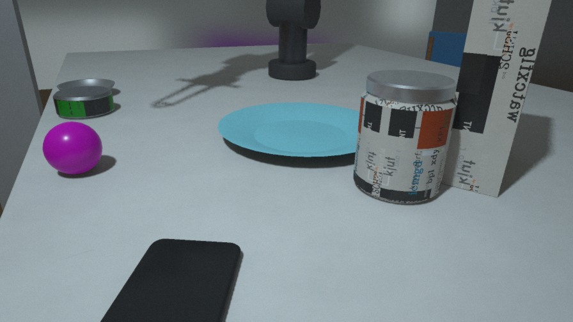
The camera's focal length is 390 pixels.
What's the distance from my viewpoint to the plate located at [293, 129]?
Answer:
56.4 centimetres
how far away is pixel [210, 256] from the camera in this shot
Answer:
28.5 centimetres
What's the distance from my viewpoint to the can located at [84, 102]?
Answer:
58.6 centimetres
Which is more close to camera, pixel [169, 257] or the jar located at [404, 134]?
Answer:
pixel [169, 257]
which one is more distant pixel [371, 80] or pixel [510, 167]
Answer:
pixel [510, 167]
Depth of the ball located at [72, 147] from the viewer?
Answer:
39.3 centimetres
